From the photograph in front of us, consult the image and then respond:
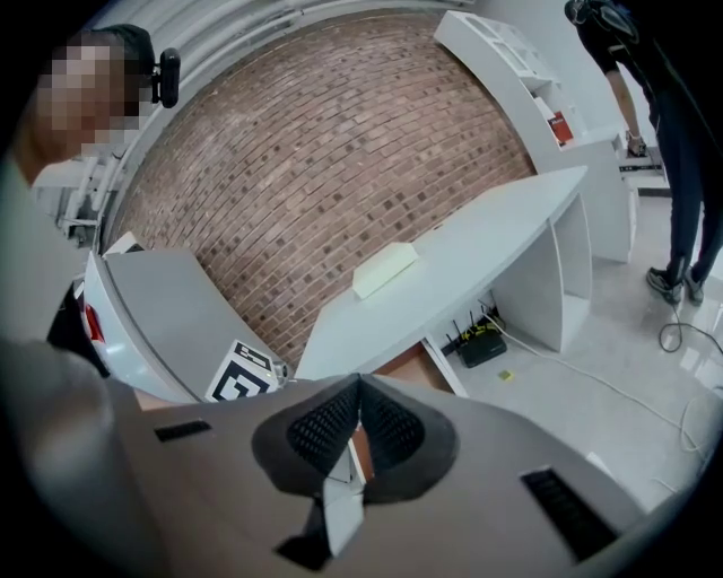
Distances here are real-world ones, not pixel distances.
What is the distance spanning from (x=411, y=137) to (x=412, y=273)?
0.791m

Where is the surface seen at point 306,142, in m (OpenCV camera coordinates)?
(-0.288, -0.732, 0.665)

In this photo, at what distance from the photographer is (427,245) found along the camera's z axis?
2.117ft

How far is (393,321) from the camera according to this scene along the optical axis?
0.361 m

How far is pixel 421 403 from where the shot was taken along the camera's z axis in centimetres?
6.6

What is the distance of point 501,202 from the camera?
20.44 inches

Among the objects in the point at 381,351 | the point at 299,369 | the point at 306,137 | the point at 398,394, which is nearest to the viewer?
the point at 398,394

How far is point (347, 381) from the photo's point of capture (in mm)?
95

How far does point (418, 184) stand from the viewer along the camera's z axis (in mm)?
775

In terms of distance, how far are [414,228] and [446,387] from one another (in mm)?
730

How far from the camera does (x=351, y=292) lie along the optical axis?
758mm

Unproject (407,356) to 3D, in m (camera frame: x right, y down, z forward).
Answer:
(0.127, 0.199, 0.481)

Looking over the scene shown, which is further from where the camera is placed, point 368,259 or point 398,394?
point 368,259

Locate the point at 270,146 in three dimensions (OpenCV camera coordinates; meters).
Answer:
(-0.479, -0.732, 0.646)

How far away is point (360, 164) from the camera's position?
72.4 centimetres

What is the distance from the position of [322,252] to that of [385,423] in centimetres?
81.9

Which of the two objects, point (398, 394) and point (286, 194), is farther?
point (286, 194)

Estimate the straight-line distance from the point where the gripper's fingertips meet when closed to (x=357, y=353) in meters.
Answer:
0.252

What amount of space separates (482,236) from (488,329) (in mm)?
765

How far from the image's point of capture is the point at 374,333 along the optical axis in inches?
14.51

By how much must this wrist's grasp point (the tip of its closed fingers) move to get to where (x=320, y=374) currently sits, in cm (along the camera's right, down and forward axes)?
(-9.5, 14.2, 25.5)

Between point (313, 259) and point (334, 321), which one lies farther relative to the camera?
point (313, 259)

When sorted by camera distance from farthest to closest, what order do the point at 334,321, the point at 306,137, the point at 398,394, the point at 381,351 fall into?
1. the point at 306,137
2. the point at 334,321
3. the point at 381,351
4. the point at 398,394

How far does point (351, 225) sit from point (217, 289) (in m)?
0.795

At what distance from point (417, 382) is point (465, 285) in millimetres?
318

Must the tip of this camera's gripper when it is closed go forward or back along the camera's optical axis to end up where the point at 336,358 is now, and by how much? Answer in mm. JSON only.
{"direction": "forward", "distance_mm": 272}

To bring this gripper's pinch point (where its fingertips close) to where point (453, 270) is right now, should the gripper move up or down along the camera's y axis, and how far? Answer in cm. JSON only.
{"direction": "up", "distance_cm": 9.8}
